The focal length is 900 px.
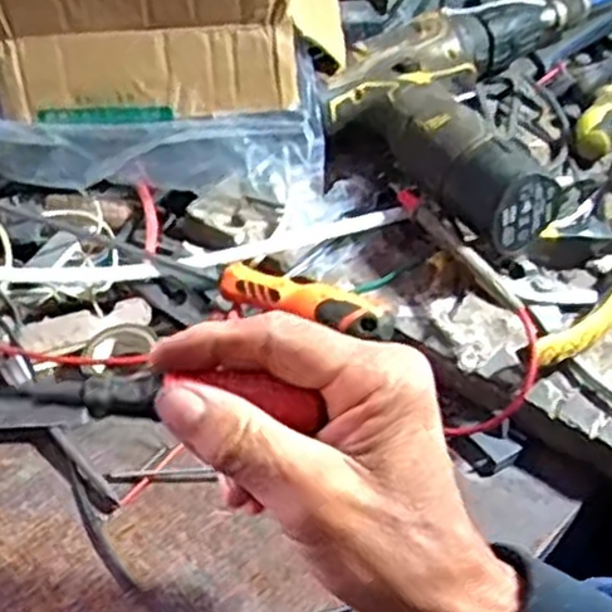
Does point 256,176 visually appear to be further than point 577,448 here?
Yes

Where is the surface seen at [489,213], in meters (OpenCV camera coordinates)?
(0.096, -0.047, 0.488)

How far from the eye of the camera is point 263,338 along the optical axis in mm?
300

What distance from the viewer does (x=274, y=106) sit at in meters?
0.565

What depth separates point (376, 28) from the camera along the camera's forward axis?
707 millimetres

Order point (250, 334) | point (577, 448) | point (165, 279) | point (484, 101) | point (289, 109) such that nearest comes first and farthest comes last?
point (250, 334) → point (577, 448) → point (165, 279) → point (289, 109) → point (484, 101)

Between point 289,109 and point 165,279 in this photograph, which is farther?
point 289,109

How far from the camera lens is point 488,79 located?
2.197ft

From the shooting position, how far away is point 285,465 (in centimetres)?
28.0

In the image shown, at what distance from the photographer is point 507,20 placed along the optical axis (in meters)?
0.646

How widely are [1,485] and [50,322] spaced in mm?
109

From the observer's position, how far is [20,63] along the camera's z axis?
538mm

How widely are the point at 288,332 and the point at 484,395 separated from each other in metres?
0.205

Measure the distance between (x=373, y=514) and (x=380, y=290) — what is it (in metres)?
0.245

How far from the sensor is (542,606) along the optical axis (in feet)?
1.003

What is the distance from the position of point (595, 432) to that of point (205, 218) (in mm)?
262

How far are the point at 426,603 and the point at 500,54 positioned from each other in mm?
458

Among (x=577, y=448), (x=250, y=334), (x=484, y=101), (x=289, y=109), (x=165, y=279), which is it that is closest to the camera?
(x=250, y=334)

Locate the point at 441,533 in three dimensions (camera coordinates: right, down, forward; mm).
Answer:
(44, 74, 288)

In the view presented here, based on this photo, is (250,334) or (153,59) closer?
(250,334)

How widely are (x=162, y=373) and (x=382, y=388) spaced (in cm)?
7.7

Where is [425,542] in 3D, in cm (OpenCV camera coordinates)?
(3.9, 7.6, 28.5)

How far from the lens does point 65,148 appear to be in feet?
1.761
